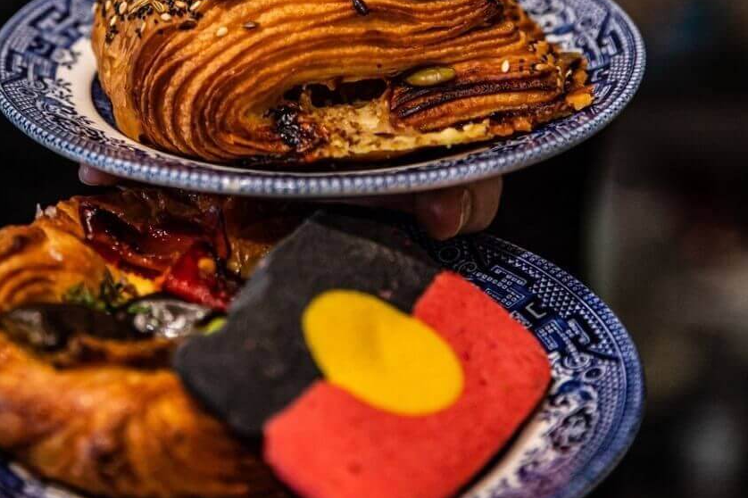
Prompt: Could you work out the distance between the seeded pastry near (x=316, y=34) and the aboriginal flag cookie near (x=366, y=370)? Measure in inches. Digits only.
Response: 4.0

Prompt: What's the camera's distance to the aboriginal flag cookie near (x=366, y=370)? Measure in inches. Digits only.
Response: 16.9

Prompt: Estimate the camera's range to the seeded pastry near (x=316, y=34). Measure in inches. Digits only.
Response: 19.1

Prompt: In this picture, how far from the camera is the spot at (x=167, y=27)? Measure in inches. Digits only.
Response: 19.2

